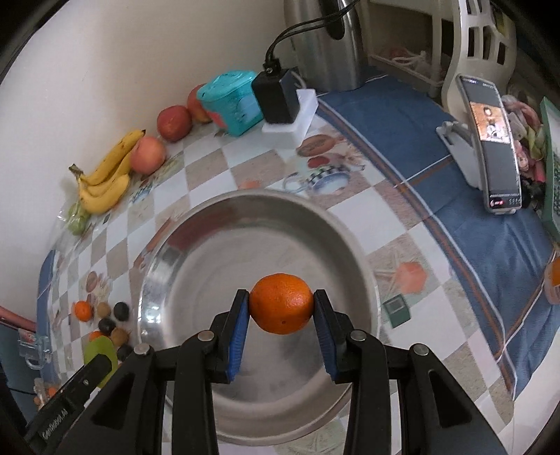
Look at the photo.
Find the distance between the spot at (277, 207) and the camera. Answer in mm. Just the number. 200
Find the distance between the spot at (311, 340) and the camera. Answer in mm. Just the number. 167
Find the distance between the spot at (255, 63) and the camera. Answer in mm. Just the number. 350
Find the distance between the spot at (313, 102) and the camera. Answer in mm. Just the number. 268
